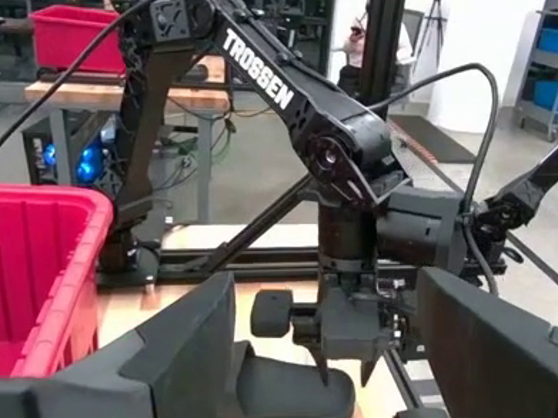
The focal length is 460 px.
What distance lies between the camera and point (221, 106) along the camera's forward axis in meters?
1.89

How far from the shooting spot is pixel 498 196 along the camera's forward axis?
743 millimetres

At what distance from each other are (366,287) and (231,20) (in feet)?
0.94

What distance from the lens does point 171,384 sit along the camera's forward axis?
64mm

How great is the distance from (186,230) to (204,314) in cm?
80.4

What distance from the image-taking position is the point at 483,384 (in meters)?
0.08

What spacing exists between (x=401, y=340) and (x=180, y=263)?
0.40 metres

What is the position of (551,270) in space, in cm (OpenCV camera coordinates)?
(152.3, 34.2, 253.2)

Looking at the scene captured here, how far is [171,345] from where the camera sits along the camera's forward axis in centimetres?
6.9

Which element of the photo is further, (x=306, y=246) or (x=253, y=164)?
(x=253, y=164)

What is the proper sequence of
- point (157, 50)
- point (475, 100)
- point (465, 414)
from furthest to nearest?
point (475, 100), point (157, 50), point (465, 414)

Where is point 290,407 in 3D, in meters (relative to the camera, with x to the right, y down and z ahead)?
(0.012, 0.212, 0.491)

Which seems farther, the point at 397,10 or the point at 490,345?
the point at 397,10

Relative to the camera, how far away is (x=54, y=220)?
515 millimetres

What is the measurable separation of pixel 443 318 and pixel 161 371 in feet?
0.18

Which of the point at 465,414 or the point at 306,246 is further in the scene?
the point at 306,246

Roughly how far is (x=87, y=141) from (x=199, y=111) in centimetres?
78.1

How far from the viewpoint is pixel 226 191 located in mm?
2927

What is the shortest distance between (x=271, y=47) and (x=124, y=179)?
285 millimetres

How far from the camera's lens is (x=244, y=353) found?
511mm

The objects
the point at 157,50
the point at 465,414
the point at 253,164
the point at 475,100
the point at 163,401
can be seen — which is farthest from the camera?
the point at 475,100

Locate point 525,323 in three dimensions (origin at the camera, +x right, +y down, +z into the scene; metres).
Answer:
(0.041, 0.019, 0.075)

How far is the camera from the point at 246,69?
0.45 meters
